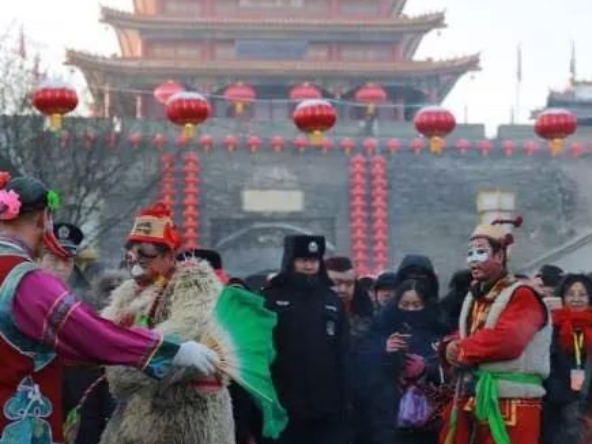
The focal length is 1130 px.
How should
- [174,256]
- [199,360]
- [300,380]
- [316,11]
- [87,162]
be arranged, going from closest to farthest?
1. [199,360]
2. [174,256]
3. [300,380]
4. [87,162]
5. [316,11]

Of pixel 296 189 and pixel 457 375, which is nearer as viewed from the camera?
pixel 457 375

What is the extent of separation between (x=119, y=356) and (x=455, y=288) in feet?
11.9

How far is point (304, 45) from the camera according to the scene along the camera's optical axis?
3445cm

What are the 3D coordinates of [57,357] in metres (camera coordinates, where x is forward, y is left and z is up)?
(3.74, 0.79, -0.45)

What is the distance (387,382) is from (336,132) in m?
25.8

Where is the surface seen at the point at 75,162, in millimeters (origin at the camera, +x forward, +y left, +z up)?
(18531, 3600, 967)

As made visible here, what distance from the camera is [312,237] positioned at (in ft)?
19.0

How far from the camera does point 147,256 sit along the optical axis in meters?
4.66

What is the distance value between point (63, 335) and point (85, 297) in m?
3.35

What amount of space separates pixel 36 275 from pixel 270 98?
30.6 m

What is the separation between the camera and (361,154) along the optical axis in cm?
3118

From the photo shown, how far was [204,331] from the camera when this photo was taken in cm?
430

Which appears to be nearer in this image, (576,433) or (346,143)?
(576,433)

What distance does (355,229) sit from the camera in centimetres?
3052

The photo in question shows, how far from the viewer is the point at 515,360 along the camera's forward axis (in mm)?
5011

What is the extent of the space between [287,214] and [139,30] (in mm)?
8104

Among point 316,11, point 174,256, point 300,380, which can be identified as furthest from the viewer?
point 316,11

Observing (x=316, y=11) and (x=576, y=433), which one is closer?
(x=576, y=433)

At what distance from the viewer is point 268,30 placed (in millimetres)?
34209

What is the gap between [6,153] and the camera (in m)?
17.9

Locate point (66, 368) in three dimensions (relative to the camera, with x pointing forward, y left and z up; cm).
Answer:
(522, 106, -67)

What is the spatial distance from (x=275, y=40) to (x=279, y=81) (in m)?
1.52
